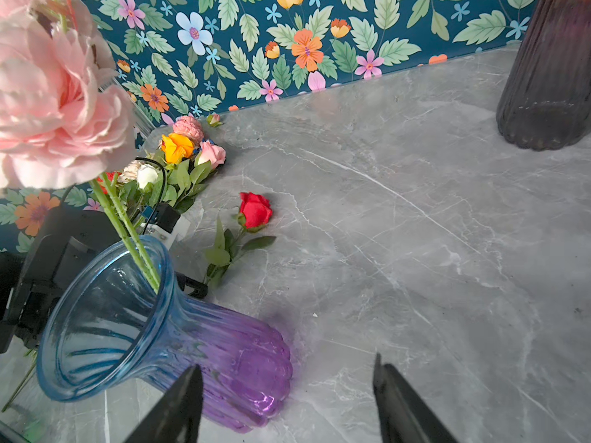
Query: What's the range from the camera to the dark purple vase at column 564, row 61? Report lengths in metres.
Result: 0.29
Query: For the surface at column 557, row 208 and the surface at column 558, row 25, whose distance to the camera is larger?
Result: surface at column 557, row 208
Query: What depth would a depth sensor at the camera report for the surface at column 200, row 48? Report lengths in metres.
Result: 0.67
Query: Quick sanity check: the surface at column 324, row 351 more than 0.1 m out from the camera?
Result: Yep.
